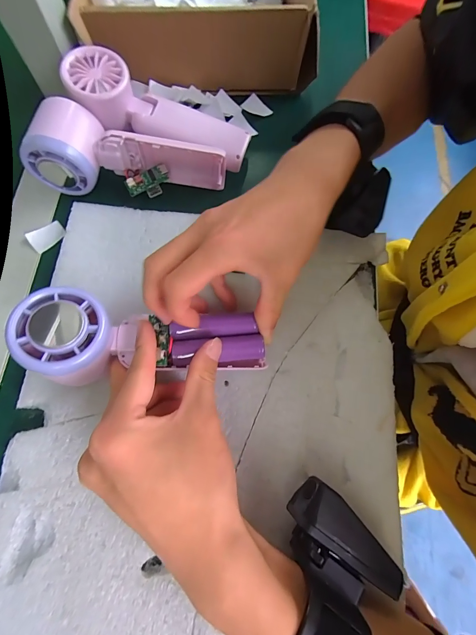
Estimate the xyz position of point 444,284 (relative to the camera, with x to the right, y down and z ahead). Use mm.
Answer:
(140, -22, 202)

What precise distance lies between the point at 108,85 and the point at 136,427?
0.28 meters

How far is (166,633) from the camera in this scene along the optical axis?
185mm

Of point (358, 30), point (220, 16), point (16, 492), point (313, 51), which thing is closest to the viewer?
point (16, 492)

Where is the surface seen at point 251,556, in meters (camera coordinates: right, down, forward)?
(0.007, 0.115, 0.143)

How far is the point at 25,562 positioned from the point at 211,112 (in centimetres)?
40.6

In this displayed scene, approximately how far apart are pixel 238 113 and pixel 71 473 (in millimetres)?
356

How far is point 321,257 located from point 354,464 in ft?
0.54

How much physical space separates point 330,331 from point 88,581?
0.788 ft

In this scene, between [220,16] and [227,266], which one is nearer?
[227,266]

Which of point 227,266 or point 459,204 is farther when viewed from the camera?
point 459,204

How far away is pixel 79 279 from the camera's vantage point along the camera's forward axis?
9.71 inches

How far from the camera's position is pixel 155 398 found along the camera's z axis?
0.702 ft

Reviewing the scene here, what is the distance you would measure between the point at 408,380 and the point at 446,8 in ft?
1.09

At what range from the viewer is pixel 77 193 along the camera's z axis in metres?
0.27

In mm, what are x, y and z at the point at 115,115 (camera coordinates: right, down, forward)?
(-110, -181, 266)

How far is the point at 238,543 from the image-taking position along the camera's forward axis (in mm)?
142

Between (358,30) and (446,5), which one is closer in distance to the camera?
(446,5)

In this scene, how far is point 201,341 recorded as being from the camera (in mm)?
215

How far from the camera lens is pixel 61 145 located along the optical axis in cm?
23.3

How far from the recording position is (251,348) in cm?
21.6

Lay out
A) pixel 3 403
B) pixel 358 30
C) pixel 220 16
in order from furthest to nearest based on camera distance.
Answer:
pixel 358 30 → pixel 220 16 → pixel 3 403

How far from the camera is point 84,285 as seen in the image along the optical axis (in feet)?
0.81
